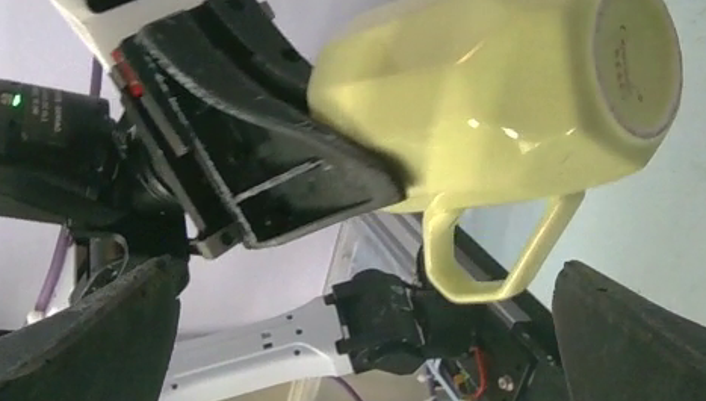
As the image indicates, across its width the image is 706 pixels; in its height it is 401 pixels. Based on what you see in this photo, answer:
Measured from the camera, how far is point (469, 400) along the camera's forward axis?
0.640m

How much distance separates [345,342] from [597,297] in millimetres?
472

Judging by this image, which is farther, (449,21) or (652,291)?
(652,291)

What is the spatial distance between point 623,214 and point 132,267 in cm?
36.0

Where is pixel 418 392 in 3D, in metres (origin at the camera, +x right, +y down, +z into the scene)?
(0.075, 0.218, 0.741)

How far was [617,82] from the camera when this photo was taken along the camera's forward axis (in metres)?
0.176

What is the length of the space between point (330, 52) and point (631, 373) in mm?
169

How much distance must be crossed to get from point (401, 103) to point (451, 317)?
0.452 m

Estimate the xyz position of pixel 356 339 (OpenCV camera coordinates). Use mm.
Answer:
(3, 123, 577)

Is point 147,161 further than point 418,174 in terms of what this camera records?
Yes

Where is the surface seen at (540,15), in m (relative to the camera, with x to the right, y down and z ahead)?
(0.051, -0.050, 0.176)

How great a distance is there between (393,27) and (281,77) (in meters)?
0.058

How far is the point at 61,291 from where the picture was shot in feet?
1.386

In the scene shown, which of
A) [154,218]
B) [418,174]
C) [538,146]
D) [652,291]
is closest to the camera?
[538,146]

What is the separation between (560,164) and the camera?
18.5cm

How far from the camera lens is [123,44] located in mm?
257

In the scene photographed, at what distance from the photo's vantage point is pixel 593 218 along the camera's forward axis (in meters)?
0.527

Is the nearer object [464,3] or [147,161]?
[464,3]

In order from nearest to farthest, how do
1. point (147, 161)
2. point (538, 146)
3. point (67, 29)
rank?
point (538, 146), point (147, 161), point (67, 29)

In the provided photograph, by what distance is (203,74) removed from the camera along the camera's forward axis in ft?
0.824

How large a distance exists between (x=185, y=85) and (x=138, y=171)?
96mm

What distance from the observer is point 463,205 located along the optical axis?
0.720 ft

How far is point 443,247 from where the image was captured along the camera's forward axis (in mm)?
257
